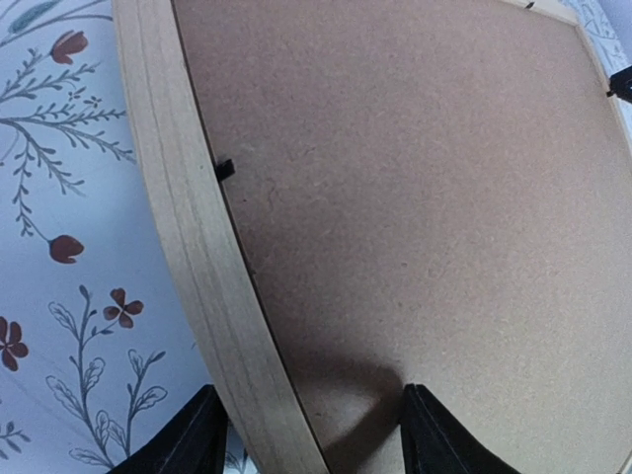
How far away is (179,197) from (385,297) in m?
0.07

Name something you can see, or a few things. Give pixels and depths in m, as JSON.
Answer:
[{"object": "board", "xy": [414, 197], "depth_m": 0.110}]

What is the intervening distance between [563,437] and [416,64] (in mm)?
199

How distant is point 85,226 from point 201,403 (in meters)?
0.06

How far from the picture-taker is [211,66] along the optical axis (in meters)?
0.10

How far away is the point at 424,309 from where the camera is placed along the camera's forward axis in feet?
0.35

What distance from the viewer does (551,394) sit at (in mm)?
119

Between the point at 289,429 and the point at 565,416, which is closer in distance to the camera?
the point at 289,429

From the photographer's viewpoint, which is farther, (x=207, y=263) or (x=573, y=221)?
(x=573, y=221)

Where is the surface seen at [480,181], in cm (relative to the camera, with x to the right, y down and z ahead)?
(6.5, -2.0, 11.9)

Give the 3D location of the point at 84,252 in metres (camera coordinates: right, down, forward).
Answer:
(-0.070, 0.006, 0.087)

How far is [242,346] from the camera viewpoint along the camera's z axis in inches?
3.03

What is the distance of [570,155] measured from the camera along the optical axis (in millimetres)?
142

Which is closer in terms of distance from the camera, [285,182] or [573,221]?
[285,182]

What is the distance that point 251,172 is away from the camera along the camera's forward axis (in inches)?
3.84

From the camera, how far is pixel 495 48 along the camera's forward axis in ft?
0.45

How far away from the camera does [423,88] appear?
0.387ft

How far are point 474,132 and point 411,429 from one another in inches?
4.36
